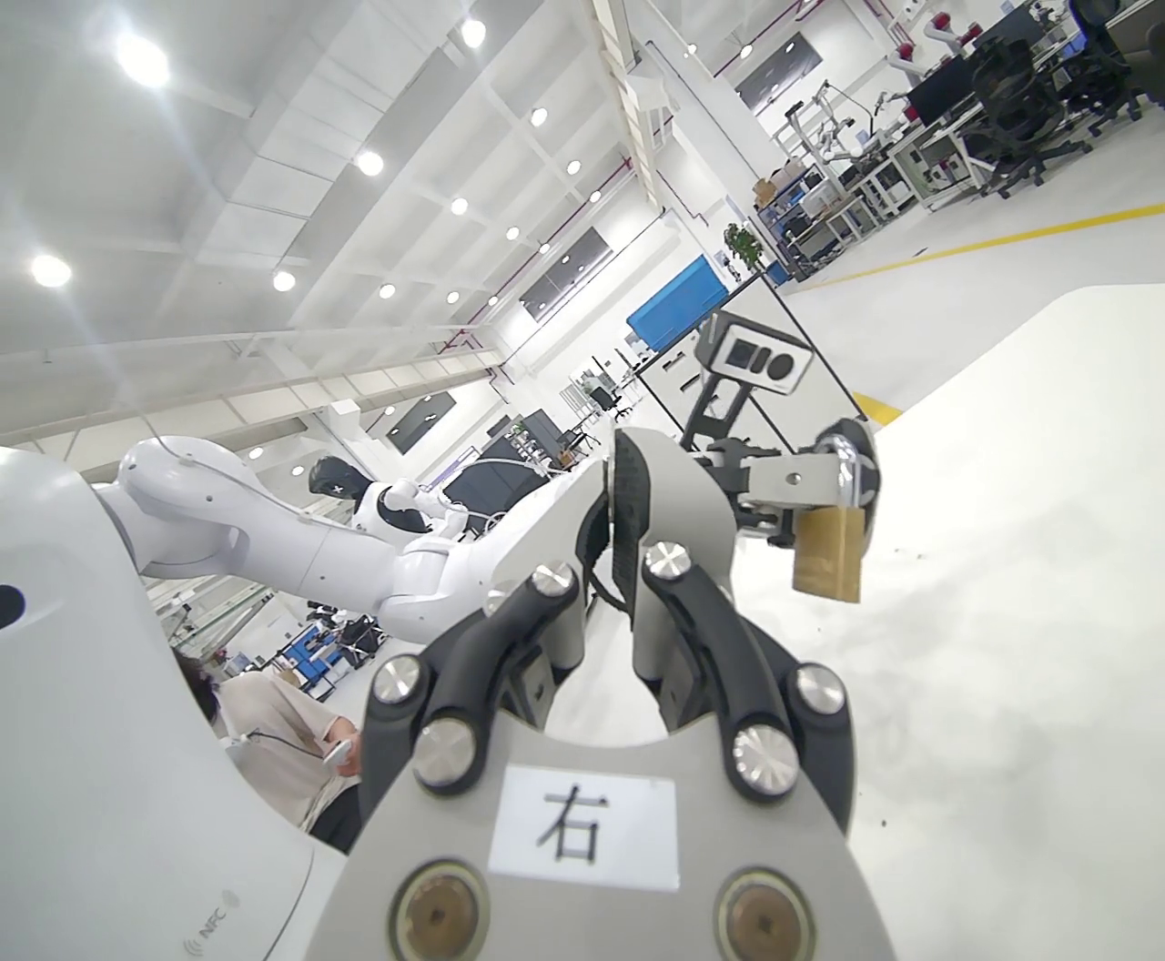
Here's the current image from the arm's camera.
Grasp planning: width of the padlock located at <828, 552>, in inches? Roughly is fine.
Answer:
1 in
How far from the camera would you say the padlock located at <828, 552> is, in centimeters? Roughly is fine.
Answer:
16 cm
